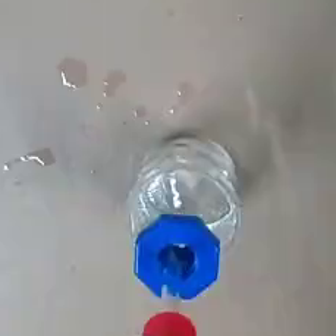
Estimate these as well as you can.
Operator: Is it the point at column 127, row 228 or the blue neck collar near column 176, row 257 that's closer to the camera?
[A] the point at column 127, row 228
[B] the blue neck collar near column 176, row 257
Robot: [B] the blue neck collar near column 176, row 257
Operator: Of the point at column 317, row 327 and the dropper bottle near column 188, row 181, which one is farther from the camera?
[A] the dropper bottle near column 188, row 181
[B] the point at column 317, row 327
Robot: [B] the point at column 317, row 327
Operator: What's the camera's distance to the point at column 94, row 298?
[A] 362 mm
[B] 173 mm
Robot: [A] 362 mm
Operator: In this picture, how far from the camera is the point at column 226, row 119?
[A] 167 mm
[B] 320 mm
Robot: [B] 320 mm
Operator: How far away from the viewer does the point at column 306, row 292 sit?
[A] 561 mm
[B] 133 mm
[C] 347 mm
[D] 215 mm
Robot: [C] 347 mm
Operator: Depth of the point at column 201, row 79 from the viewer?
[A] 316 mm
[B] 634 mm
Robot: [A] 316 mm
Operator: What's the camera depth reading for the point at column 182, row 69?
[A] 489 mm
[B] 315 mm
Robot: [B] 315 mm
Operator: I'd like to know the distance between the point at column 94, row 298 and the dropper bottle near column 188, row 181.
[A] 132 mm
[B] 67 mm
Robot: [A] 132 mm
